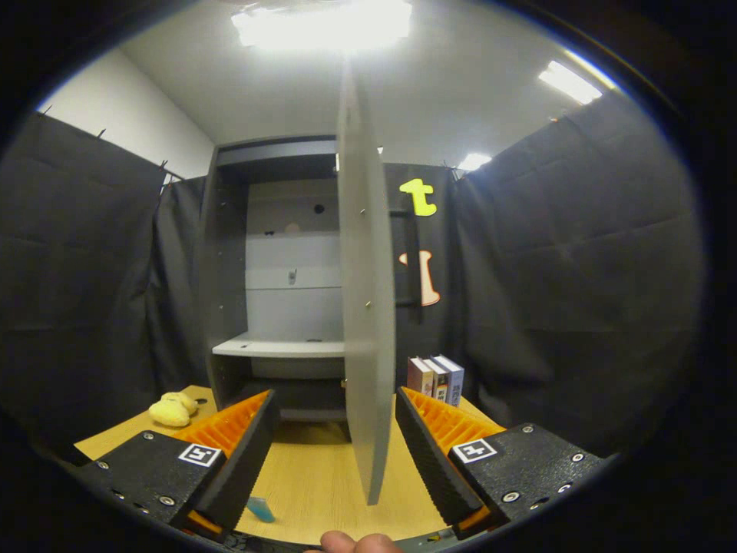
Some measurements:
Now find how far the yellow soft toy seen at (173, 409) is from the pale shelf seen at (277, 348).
~43.2 centimeters
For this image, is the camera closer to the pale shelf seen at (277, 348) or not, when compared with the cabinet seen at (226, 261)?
yes
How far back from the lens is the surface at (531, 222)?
~87.2 centimeters
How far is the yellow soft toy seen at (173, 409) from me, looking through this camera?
~46.0 centimeters
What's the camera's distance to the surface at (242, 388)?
~61.1 centimeters
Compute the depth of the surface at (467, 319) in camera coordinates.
~116.8 centimeters
